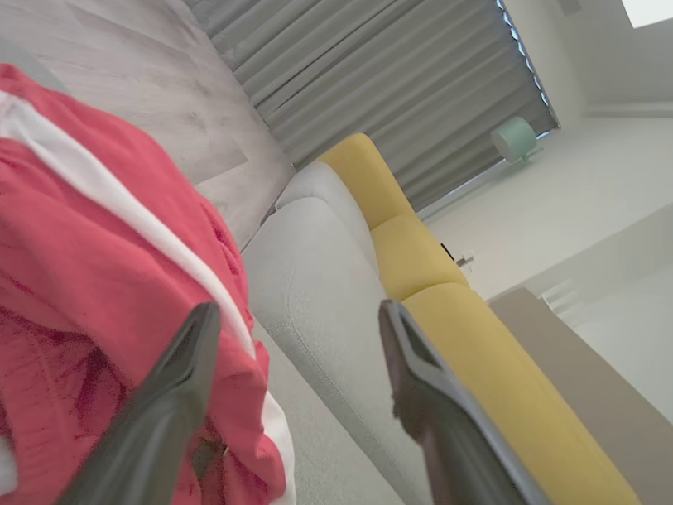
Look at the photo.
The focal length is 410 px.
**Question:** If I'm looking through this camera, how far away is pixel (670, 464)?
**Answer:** 38.7 inches

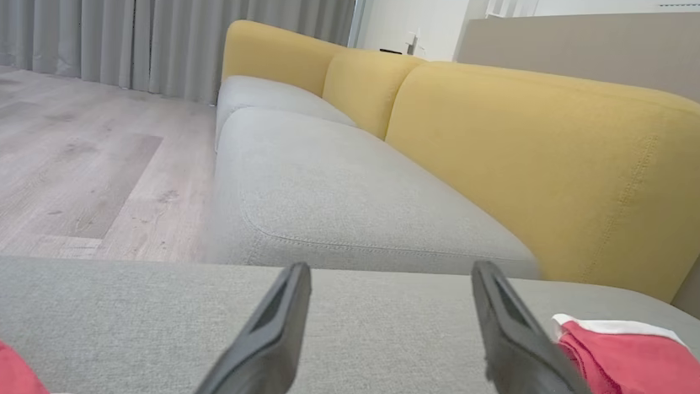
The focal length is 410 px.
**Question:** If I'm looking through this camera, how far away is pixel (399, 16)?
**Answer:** 100.2 inches

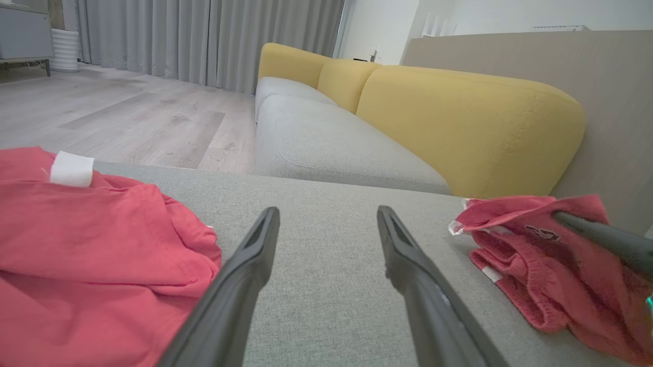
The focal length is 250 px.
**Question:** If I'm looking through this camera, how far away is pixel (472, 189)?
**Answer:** 30.0 inches

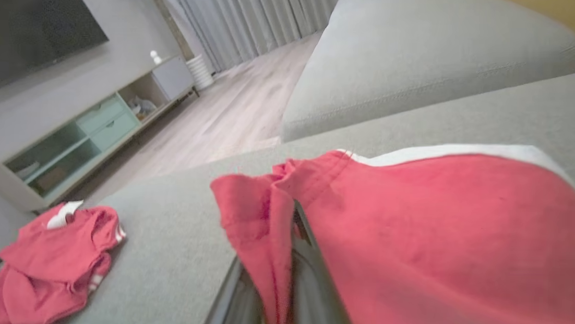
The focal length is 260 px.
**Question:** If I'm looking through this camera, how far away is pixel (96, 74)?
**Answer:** 89.8 inches

